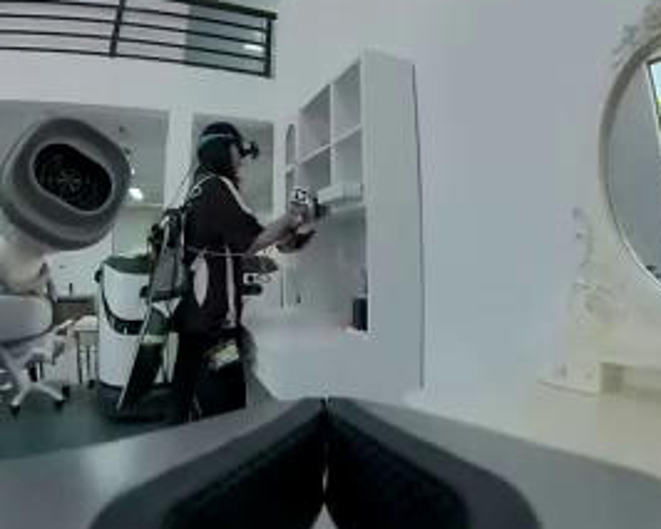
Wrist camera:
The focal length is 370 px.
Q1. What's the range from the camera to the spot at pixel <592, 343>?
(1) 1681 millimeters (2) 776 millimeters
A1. (2) 776 millimeters

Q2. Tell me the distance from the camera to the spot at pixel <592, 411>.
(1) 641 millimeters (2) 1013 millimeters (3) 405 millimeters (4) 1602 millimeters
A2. (1) 641 millimeters

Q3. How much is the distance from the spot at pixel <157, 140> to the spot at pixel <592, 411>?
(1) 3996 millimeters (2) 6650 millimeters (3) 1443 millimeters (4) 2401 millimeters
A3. (1) 3996 millimeters

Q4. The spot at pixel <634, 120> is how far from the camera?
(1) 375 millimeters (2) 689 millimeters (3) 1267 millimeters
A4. (2) 689 millimeters

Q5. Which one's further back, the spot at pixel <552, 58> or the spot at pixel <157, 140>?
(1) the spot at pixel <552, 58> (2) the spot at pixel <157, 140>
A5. (2) the spot at pixel <157, 140>

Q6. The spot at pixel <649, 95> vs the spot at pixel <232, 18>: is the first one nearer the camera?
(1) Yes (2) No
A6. (1) Yes

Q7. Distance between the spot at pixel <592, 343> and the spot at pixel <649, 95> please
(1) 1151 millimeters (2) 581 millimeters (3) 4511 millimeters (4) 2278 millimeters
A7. (2) 581 millimeters

